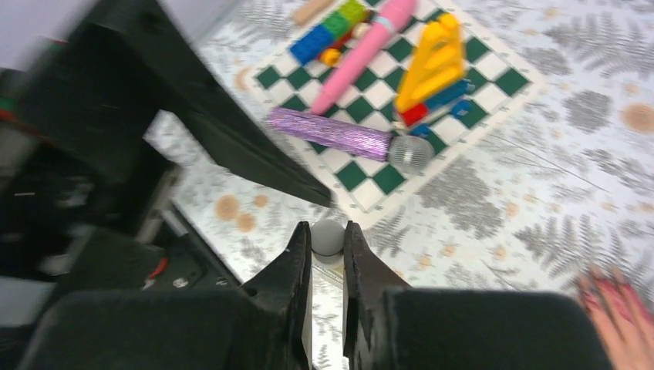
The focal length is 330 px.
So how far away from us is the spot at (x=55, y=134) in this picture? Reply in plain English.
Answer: Estimated at 4.3 in.
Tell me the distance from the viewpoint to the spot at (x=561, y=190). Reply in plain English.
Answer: Depth: 16.6 in.
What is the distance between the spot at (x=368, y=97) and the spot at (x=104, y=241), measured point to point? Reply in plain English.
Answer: I get 16.7 in.
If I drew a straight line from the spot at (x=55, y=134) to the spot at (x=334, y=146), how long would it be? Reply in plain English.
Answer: 14.7 in
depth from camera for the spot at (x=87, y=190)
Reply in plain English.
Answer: That's 5.6 in.
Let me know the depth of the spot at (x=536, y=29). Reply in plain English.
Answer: Around 19.0 in.
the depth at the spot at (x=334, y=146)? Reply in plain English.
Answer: Somewhere near 18.5 in.
